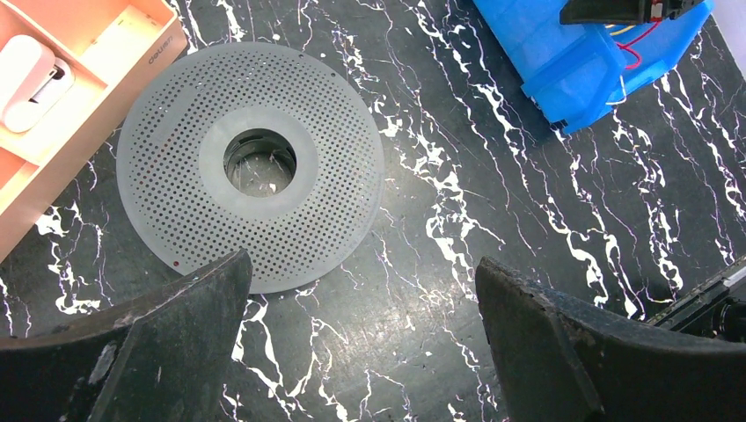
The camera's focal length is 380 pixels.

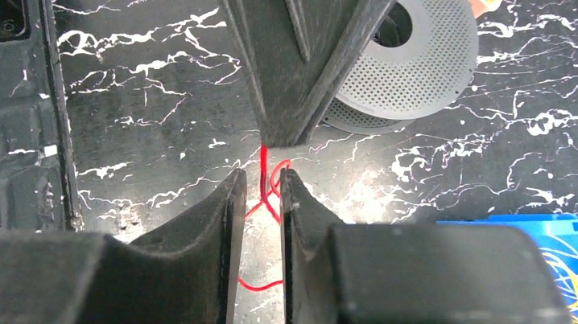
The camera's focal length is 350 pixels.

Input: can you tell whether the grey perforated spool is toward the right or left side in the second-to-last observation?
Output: left
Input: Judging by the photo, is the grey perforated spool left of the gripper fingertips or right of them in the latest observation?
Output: right
